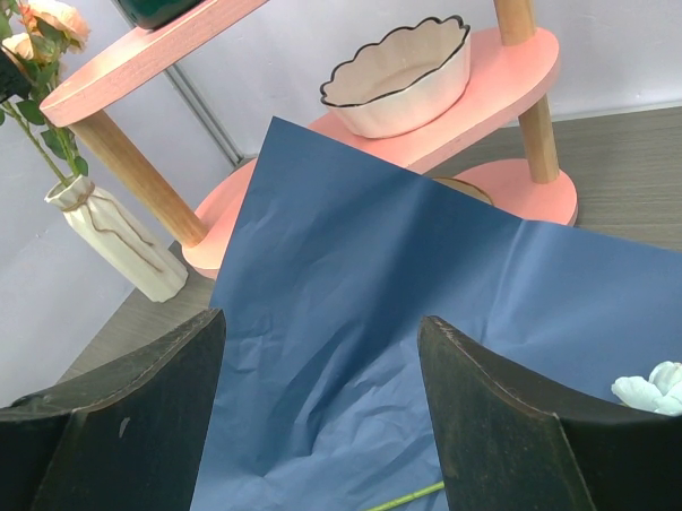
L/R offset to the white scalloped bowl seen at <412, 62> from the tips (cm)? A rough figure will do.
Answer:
Maybe 9 cm right.
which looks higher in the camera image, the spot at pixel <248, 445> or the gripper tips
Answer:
The gripper tips are higher in the camera image.
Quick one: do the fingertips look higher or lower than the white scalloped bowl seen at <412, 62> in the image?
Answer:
The fingertips are lower in the image.
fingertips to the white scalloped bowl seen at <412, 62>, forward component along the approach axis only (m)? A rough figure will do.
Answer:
Roughly 0.36 m.
